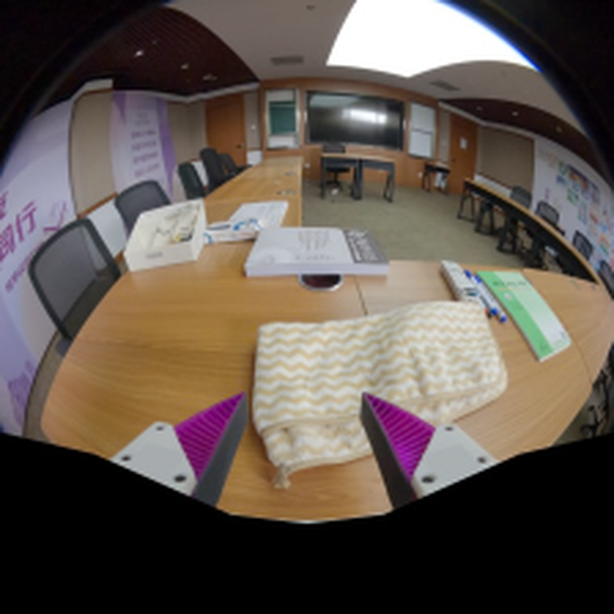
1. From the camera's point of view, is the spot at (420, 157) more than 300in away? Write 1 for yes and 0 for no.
0
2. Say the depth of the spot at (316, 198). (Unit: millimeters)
Estimated at 3645mm.
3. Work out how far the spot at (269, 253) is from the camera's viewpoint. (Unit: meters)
Maybe 0.486m.
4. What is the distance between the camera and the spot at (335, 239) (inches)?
21.2in or so.
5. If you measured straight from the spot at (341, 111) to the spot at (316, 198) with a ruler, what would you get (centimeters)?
My estimate is 261.4cm.
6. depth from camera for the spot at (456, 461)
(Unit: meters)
Looks like 0.063m.
